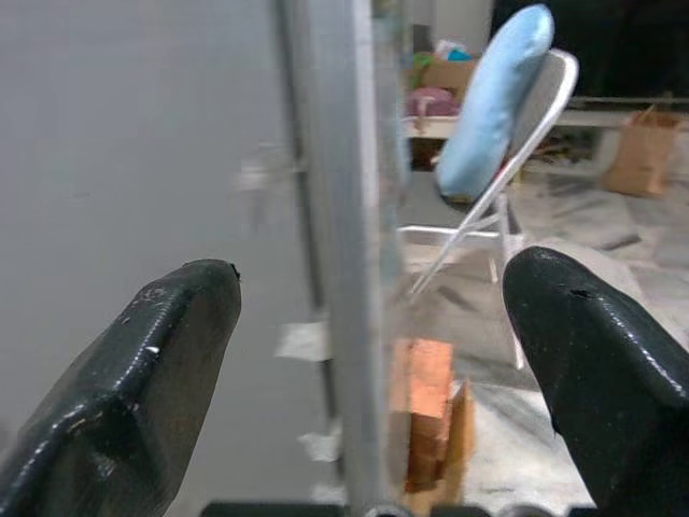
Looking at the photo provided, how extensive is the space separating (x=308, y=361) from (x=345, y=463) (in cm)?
13.5

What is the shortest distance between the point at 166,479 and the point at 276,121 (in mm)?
204

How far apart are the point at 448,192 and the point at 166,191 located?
90.1 cm

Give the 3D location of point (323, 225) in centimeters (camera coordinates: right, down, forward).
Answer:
(-1.4, -2.0, 27.5)

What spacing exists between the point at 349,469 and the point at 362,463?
0.018 metres

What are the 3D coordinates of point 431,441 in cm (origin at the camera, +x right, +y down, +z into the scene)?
(16.4, 35.6, 84.9)

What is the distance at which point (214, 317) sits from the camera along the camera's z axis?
0.282 ft

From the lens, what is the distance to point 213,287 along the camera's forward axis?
87 millimetres

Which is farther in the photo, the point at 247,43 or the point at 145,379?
the point at 247,43

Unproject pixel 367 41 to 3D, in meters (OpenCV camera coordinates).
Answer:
(0.011, -0.114, 0.232)

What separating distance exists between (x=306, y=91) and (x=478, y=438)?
3.183 ft

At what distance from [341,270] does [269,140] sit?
9.5 centimetres

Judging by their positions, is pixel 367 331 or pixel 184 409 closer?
pixel 184 409

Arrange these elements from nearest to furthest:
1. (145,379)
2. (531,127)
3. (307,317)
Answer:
1. (145,379)
2. (307,317)
3. (531,127)

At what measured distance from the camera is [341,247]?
0.282 meters

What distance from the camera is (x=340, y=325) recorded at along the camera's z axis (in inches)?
12.40

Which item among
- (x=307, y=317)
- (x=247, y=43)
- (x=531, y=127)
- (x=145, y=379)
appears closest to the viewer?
(x=145, y=379)

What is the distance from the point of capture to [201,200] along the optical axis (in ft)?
0.903

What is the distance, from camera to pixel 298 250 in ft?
0.940

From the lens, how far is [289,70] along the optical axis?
0.226 metres

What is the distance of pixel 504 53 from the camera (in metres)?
0.977

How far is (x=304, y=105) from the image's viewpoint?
23.5cm

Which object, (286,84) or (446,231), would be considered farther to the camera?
(446,231)
